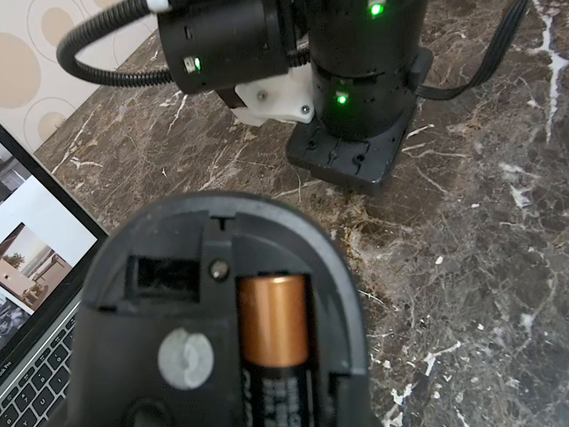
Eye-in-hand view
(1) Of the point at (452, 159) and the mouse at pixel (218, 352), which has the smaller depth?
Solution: mouse at pixel (218, 352)
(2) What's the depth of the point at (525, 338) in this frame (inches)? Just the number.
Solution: 10.6
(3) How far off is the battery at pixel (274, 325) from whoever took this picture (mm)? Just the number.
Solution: 70
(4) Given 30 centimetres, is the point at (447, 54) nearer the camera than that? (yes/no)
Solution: no
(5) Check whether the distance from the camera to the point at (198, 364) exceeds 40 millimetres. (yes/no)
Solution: yes
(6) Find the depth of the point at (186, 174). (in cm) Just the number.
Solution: 41.2
